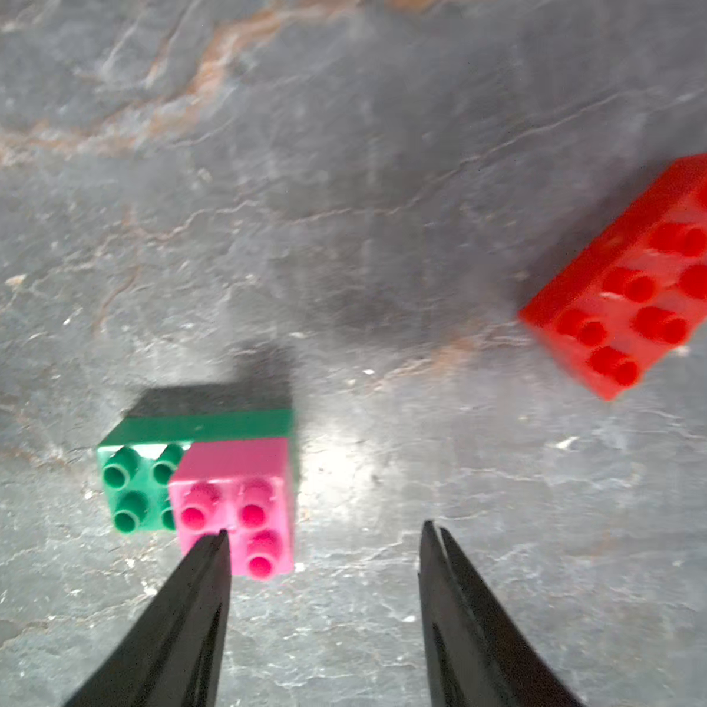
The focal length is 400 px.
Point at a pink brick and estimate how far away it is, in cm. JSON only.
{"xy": [230, 484], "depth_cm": 11.4}
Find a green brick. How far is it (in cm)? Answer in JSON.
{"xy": [140, 452], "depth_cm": 13.2}
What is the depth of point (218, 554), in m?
0.090
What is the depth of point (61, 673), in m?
0.182
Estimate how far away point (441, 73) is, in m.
0.118
